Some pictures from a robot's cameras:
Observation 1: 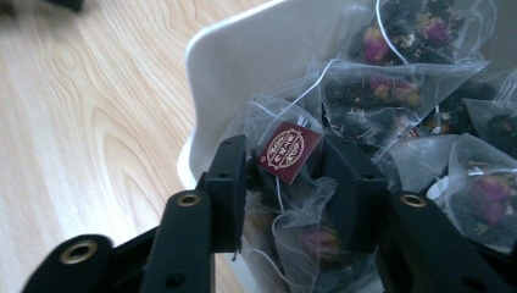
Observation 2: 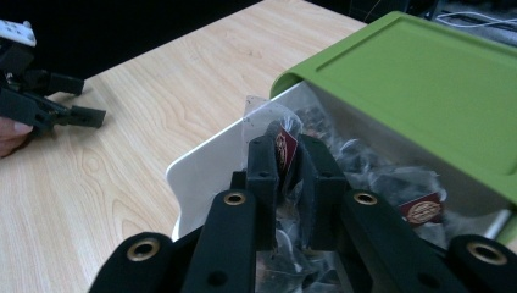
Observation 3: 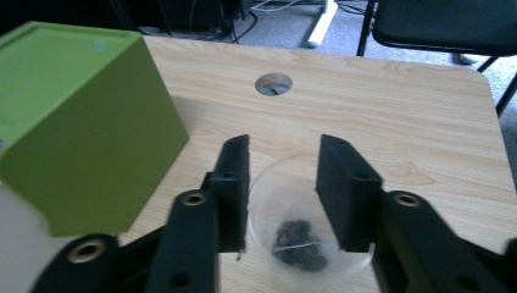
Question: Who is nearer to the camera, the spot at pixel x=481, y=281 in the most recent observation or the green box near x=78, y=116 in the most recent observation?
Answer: It looks like the spot at pixel x=481, y=281 in the most recent observation is nearer.

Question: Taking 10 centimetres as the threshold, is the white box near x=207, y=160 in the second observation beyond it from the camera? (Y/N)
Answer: Y

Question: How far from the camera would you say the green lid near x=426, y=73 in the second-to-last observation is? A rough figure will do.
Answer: The green lid near x=426, y=73 in the second-to-last observation sits about 17 centimetres away.

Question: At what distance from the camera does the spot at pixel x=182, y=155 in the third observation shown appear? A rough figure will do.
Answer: Somewhere near 29 centimetres.

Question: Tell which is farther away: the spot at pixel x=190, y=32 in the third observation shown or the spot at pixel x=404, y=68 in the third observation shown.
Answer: The spot at pixel x=190, y=32 in the third observation shown is the more distant one.

